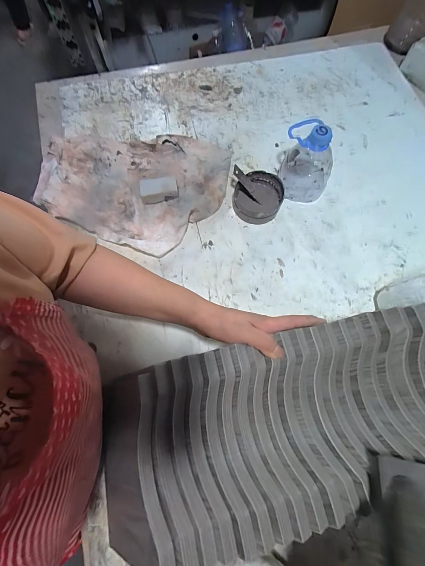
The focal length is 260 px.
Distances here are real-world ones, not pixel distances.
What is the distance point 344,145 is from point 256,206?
0.252 meters

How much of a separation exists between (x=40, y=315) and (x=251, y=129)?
0.582 meters

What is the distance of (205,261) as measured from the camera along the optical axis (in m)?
0.483

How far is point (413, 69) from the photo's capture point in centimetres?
65.1

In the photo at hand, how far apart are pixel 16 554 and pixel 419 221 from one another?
703 millimetres

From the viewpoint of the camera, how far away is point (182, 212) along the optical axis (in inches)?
19.39

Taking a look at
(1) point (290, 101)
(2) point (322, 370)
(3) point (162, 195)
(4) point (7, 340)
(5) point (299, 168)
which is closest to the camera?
(4) point (7, 340)

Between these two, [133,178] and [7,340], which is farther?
[133,178]

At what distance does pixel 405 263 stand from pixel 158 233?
463 millimetres

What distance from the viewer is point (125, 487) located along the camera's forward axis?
30.9 centimetres

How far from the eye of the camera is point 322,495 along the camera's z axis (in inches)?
10.51

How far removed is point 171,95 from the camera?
638mm

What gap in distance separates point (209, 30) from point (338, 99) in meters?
1.298

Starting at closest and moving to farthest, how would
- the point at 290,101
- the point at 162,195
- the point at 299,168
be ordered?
the point at 162,195
the point at 299,168
the point at 290,101

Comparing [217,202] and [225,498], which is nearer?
[225,498]

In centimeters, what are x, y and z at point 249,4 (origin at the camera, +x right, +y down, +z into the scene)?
(18.9, -143.5, 134.4)

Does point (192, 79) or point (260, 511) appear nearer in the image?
point (260, 511)

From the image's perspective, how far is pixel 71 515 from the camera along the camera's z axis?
22.6 centimetres

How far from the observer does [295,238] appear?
500 millimetres

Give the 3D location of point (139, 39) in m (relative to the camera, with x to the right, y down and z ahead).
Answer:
(-0.396, -1.330, 1.427)

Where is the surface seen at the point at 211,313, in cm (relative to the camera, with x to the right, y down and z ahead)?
(-0.2, 3.7, 31.9)

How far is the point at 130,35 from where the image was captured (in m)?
1.416

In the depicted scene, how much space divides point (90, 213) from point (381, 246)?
0.561m
